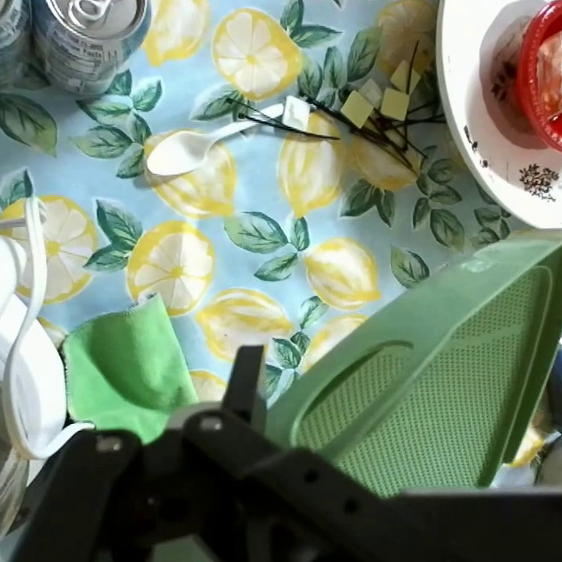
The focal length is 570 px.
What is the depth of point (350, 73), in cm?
52.0
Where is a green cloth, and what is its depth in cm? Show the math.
Location: (130, 387)
Edge pixels: (67, 399), (183, 358)
Apparent size = sqrt((183 - 67)^2 + (399 - 358)^2) = 123 px
True size ≈ 8.9 cm
Depth = focal length * true size / apparent size = 570 * 8.9 / 123 = 41.2 cm
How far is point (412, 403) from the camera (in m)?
0.261
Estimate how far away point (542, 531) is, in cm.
8.6
